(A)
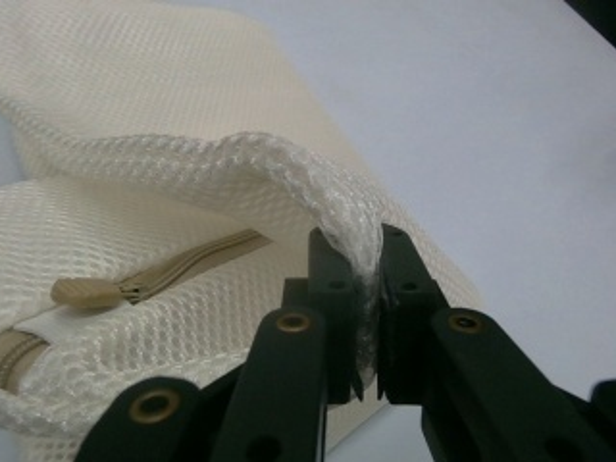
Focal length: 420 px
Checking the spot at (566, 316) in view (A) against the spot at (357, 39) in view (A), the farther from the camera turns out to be the spot at (357, 39) in view (A).
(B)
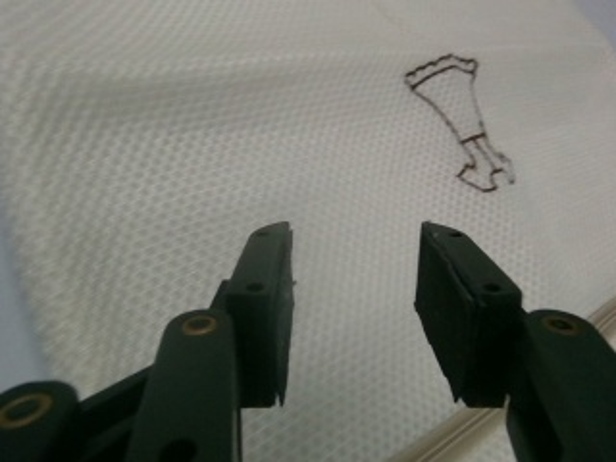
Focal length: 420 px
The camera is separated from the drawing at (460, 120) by 22 cm.
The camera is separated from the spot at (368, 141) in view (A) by 32 cm.
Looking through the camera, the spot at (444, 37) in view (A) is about 40 cm away.
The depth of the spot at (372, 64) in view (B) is 21 cm.
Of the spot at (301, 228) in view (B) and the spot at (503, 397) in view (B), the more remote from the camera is the spot at (301, 228) in view (B).
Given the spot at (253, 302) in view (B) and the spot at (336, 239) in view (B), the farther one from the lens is the spot at (336, 239) in view (B).
